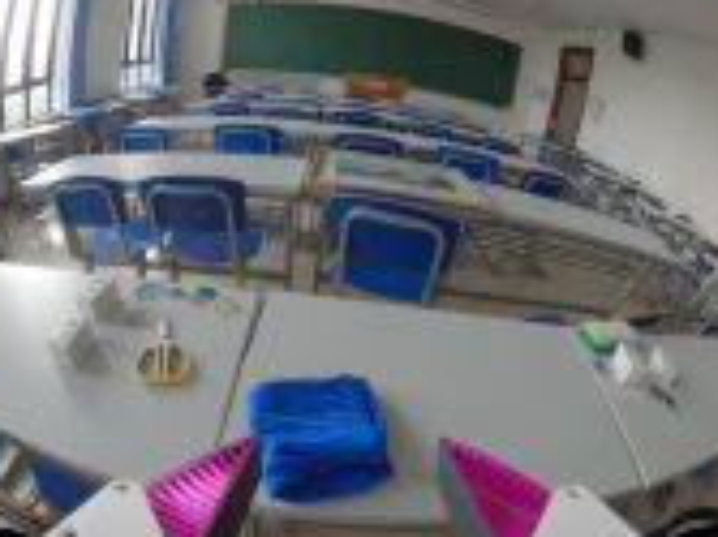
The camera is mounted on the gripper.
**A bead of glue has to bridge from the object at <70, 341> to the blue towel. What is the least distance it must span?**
28.0 cm

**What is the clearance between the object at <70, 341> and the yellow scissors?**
8.9 cm

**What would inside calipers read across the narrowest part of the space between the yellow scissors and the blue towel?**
11.2 cm

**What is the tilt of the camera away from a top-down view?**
60°

